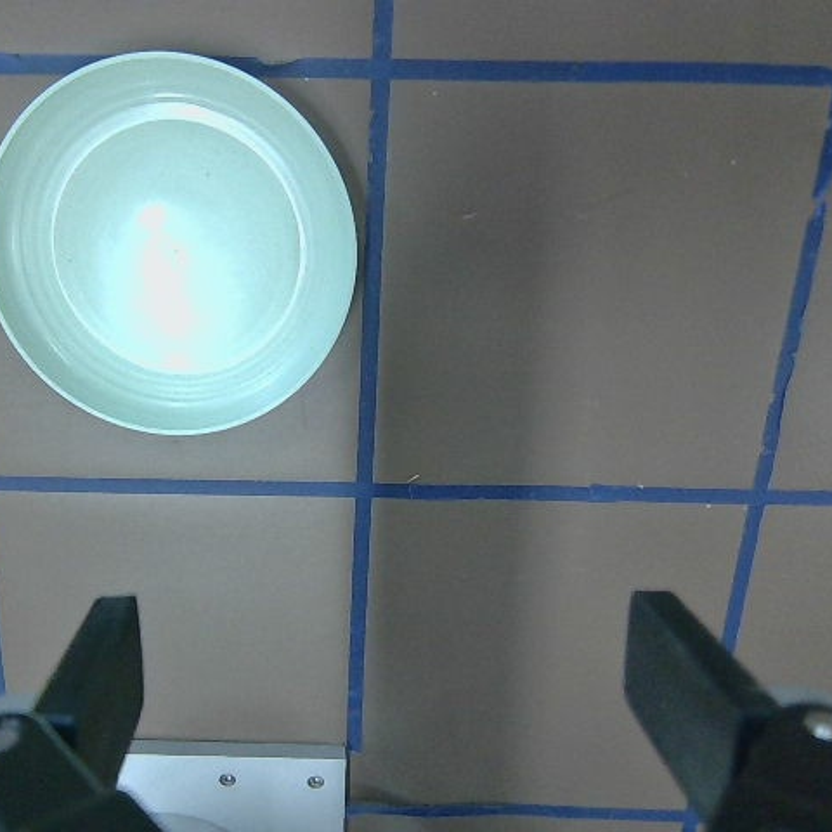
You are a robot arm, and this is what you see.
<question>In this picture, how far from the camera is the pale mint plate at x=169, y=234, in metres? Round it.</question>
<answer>About 0.44 m from the camera.</answer>
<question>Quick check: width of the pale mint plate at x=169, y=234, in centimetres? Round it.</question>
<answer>I'd put it at 20 cm.</answer>
